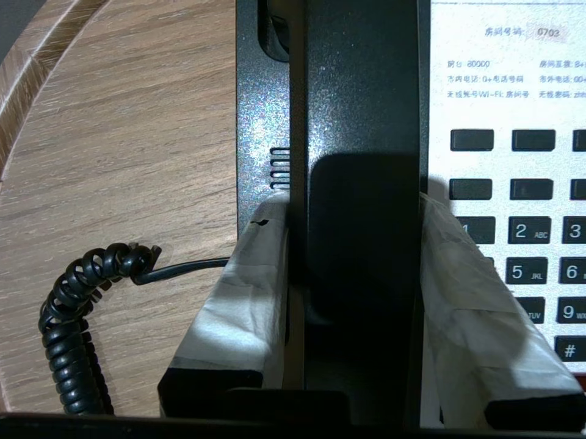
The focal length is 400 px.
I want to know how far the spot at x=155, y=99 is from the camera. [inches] ~8.1 in
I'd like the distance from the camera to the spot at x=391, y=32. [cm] ~9.1 cm
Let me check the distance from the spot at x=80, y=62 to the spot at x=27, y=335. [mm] ~139 mm
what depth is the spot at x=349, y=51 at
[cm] ~9.3 cm
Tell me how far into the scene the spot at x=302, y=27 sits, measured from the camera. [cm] ~9.4 cm
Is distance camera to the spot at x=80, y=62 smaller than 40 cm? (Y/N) Y
